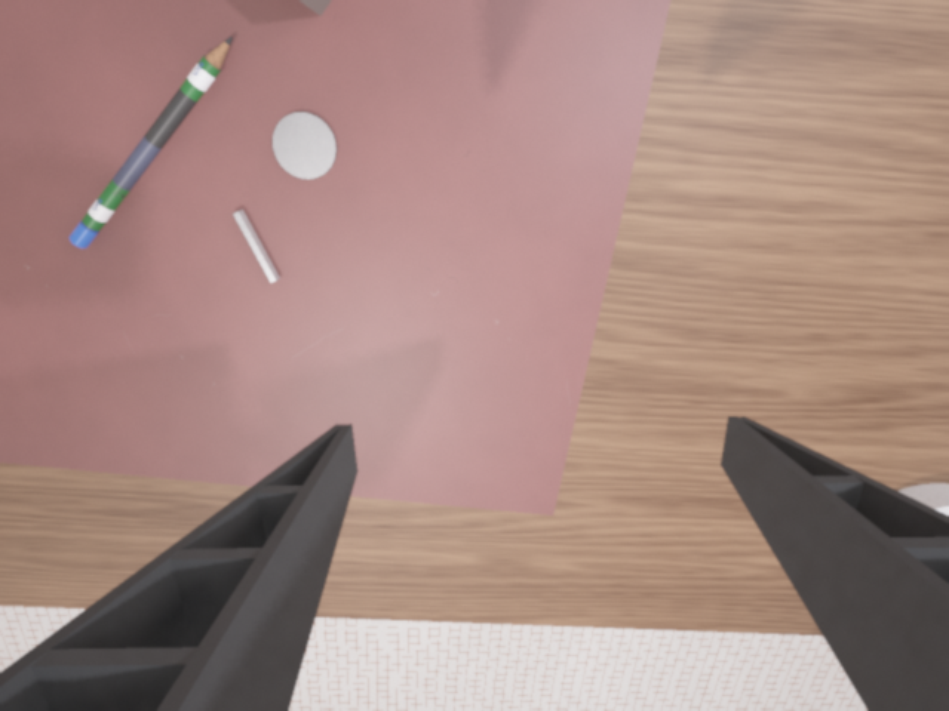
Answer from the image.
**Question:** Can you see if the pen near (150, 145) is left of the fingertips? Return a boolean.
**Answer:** true

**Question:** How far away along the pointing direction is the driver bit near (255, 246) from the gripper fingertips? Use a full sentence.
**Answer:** Depth-wise, along the approach, the driver bit near (255, 246) lies in front of the fingers by 13.6 cm.

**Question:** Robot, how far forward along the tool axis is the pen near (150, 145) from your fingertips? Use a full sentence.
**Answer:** Counting only the direction the gripper points, the pen near (150, 145) is ahead of the jaw tips by 13.1 cm.

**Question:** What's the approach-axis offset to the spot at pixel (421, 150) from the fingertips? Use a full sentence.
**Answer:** Counting only the direction the gripper points, the spot at pixel (421, 150) is ahead of the jaw tips by 14.0 cm.

